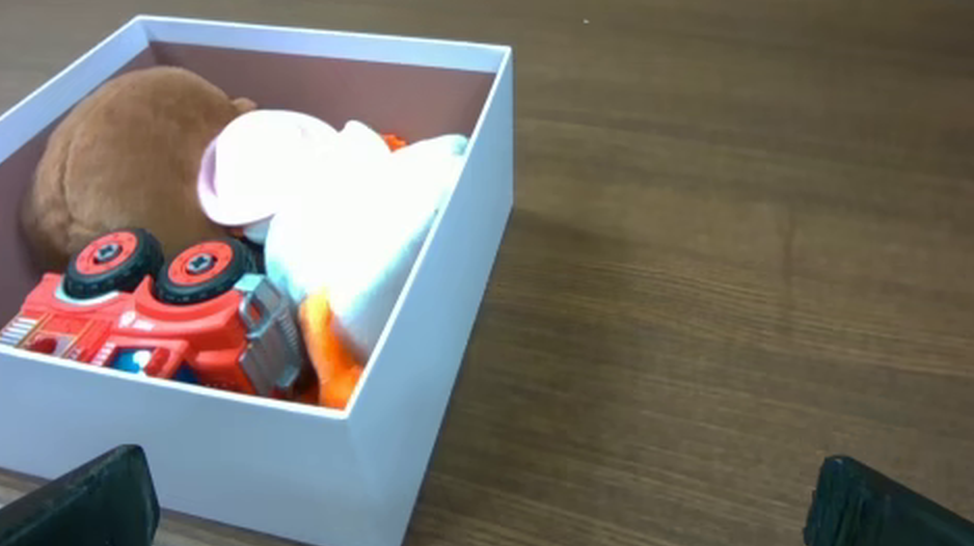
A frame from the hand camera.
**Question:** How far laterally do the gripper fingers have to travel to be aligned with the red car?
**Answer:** left: 9.7 centimeters

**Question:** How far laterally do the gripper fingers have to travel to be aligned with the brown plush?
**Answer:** left: 15.0 centimeters

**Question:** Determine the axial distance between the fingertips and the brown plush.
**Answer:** about 17.7 centimeters

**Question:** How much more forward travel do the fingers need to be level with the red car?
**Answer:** about 11.4 centimeters

